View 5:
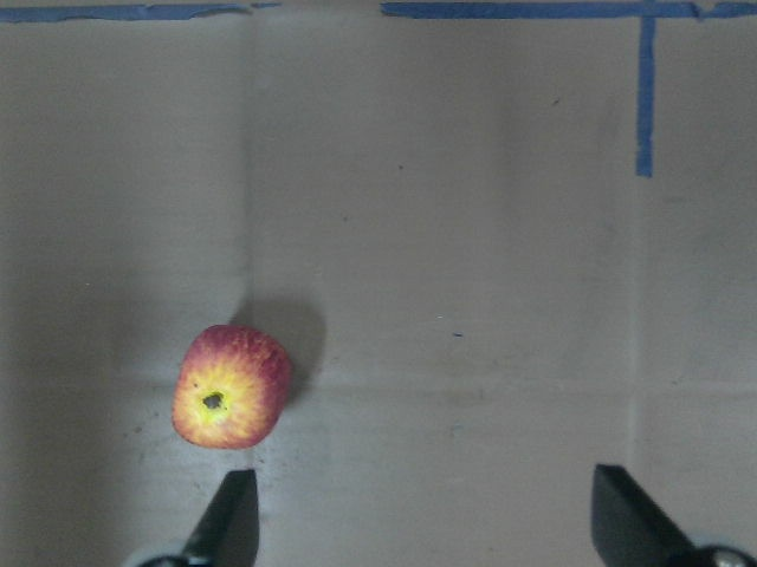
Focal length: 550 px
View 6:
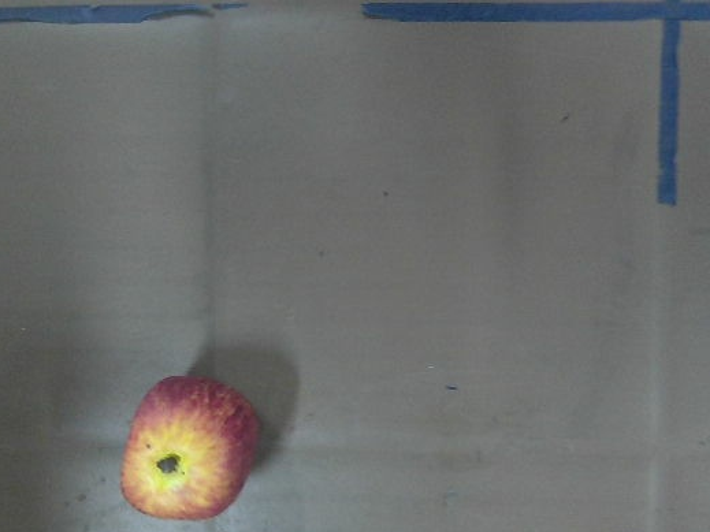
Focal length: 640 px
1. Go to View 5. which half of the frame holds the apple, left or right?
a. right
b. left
b
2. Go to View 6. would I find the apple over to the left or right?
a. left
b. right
a
